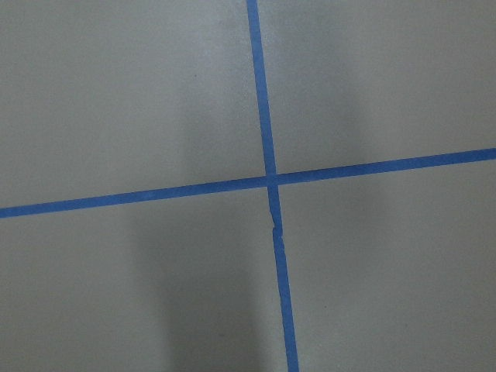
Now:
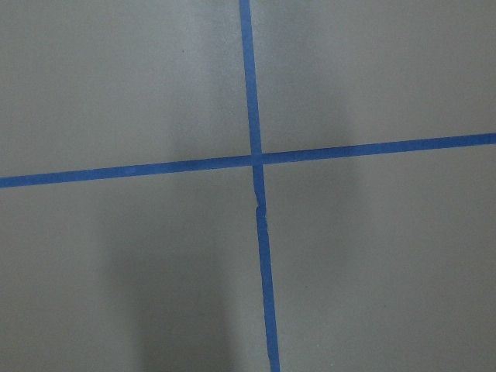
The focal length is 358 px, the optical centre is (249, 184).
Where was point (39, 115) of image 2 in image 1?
[61, 143]
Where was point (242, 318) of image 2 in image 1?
[262, 338]
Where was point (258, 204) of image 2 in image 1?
[274, 225]
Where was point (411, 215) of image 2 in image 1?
[430, 232]
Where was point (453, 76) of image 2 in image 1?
[471, 88]
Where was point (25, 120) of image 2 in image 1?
[48, 149]
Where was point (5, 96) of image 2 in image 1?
[28, 127]
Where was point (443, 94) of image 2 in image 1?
[461, 107]
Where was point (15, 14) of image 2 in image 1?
[35, 47]
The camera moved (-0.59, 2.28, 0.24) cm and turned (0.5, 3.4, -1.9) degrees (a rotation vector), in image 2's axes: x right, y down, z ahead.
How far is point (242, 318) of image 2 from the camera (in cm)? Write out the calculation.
In image 1: (262, 338)
Lens distortion: small
Without the rotation = (262, 338) rotated by (-0.5, -3.4, 1.9) degrees = (236, 342)
Disparity in y = 342 − 318 = 24 px
Pixels from centre = 342 − 184 = 158 px
Depth = (focal length × move down − pixels from centre × move ahead) / disparity = (358 × 2.28 − 158 × 0.24) / 24 = (816.24 − 37.92) / 24 = 778.32 / 24 = 32.4 cm
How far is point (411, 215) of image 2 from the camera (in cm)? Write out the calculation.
In image 1: (430, 232)
Lens distortion: small
Without the rotation = (430, 232) rotated by (-0.5, -3.4, 1.9) degrees = (403, 239)
Disparity in y = 239 − 215 = 24 px
Pixels from centre = 239 − 184 = 55 px
Depth = (focal length × move down − pixels from centre × move ahead) / disparity = (358 × 2.28 − 55 × 0.24) / 24 = (816.24 − 13.2) / 24 = 803.04 / 24 = 33.5 cm
